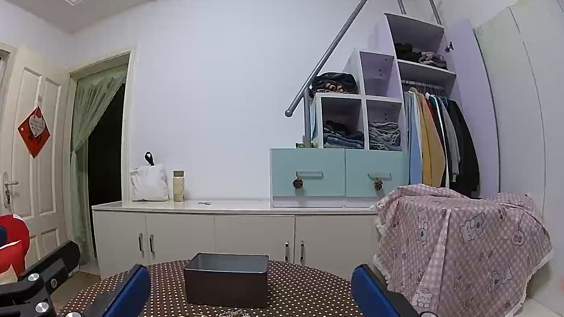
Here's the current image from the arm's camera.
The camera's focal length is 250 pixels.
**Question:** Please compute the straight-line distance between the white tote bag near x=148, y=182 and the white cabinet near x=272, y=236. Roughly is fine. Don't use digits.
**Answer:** Thirty-six inches

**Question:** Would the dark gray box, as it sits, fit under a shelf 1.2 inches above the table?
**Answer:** Nope

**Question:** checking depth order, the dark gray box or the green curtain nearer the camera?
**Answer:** The dark gray box

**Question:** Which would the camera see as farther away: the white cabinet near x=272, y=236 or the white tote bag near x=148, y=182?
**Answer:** The white tote bag

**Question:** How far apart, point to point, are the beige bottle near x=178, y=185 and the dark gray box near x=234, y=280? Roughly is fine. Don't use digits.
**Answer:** Forty-eight inches

